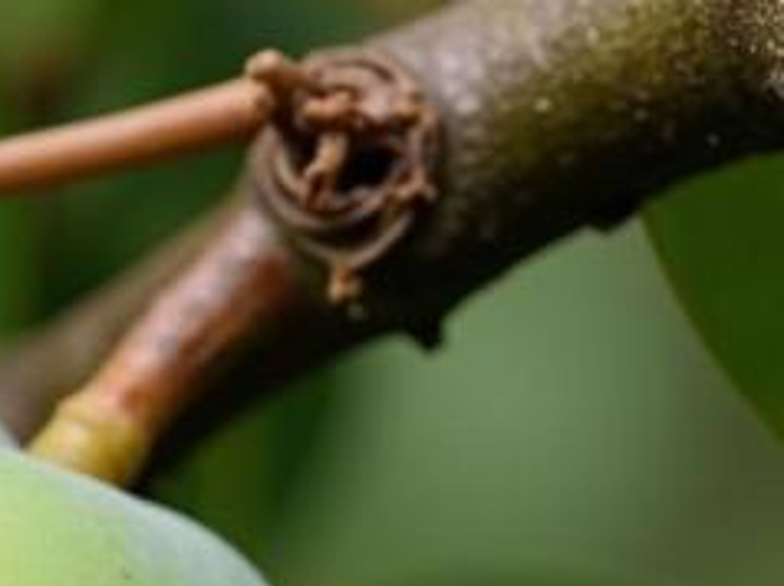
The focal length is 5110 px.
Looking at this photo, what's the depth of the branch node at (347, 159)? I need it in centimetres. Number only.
38.6
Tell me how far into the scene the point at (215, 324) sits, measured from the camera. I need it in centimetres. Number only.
40.1
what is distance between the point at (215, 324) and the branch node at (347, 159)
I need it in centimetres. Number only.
2.0
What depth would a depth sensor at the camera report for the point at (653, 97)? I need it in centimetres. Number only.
37.4
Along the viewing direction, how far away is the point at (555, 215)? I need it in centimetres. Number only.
38.7
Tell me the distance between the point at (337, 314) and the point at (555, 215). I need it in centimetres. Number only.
1.9
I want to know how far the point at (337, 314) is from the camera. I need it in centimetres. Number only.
39.7
